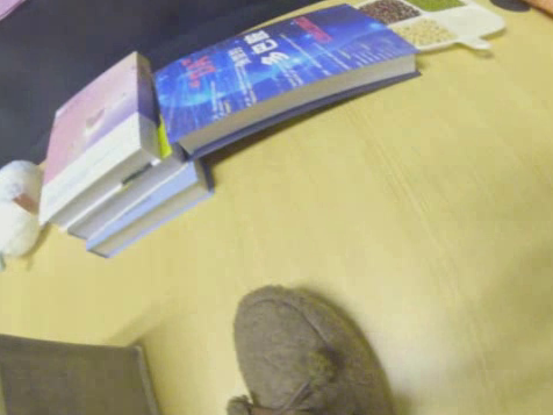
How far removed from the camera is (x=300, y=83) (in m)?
0.354

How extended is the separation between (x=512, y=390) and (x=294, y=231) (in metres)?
0.230

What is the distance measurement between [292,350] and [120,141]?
11.13 inches

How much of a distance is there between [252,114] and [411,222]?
189 millimetres

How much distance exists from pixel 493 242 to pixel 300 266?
158mm

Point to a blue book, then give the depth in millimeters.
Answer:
(284, 65), 380 millimeters

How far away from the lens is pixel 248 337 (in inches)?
9.97

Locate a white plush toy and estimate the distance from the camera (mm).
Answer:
(7,210), 467 mm

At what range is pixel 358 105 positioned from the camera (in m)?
0.372

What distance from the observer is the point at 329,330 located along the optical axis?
0.236 meters

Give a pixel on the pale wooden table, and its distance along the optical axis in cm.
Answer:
[551, 251], 22.9 cm

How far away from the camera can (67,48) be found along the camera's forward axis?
59.2 cm

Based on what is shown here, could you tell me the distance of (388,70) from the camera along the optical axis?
35.4cm

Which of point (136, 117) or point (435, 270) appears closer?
point (435, 270)

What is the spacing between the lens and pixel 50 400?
0.204 meters

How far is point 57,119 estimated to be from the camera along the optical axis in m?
0.490

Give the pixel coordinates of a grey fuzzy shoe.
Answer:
(295, 356)

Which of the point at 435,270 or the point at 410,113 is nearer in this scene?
the point at 435,270

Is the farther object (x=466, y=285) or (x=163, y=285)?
(x=163, y=285)

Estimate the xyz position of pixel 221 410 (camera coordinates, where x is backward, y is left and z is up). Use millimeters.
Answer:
(-284, 50, -200)

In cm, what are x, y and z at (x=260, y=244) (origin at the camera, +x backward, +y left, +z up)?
(-34.1, 1.4, -3.8)
